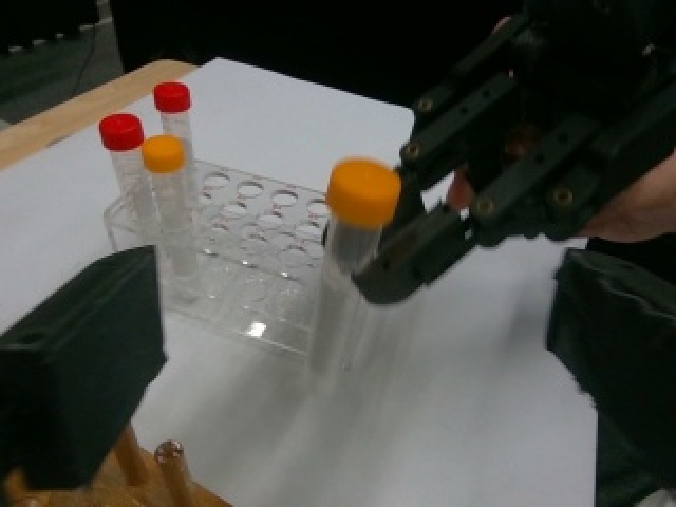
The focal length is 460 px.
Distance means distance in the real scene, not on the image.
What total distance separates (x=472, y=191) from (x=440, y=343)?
13.2 cm

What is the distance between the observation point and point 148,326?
0.292 feet

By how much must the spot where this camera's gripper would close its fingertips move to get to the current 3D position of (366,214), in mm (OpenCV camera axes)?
(5, -19, 19)

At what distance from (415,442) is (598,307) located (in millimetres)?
198

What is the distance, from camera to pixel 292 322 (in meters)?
0.283

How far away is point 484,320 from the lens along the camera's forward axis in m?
0.326

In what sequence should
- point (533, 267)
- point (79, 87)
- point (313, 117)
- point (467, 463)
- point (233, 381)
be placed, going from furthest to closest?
point (79, 87)
point (313, 117)
point (533, 267)
point (233, 381)
point (467, 463)

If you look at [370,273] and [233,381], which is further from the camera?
[233,381]

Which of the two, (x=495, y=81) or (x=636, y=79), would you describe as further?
(x=495, y=81)

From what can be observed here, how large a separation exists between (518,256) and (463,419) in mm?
161

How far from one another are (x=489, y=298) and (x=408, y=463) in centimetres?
14.3

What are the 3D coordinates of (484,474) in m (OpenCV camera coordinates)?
(0.077, 0.117, 0.246)

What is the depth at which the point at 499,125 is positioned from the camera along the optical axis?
0.609ft

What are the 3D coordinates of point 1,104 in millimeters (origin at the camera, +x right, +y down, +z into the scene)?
(-1311, -580, 1702)

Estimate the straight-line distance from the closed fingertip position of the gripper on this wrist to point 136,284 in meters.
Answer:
0.051

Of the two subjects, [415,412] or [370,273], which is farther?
[415,412]

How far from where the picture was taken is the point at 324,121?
517 mm

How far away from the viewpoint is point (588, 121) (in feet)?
0.497

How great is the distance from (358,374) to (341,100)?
1.248ft

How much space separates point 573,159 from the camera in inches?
5.90

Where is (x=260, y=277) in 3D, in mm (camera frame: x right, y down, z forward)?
(-44, 14, 260)

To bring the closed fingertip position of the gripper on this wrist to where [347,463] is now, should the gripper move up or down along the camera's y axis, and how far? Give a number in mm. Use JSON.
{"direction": "down", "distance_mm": 103}

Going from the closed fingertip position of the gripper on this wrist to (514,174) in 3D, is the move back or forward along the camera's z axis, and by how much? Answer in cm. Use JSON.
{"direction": "forward", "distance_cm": 3.7}

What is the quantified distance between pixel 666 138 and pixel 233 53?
4.617 ft

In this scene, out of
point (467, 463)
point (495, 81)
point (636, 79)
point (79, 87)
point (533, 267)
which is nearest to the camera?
point (636, 79)

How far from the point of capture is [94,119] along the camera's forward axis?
0.512 meters

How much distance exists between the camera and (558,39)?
170mm
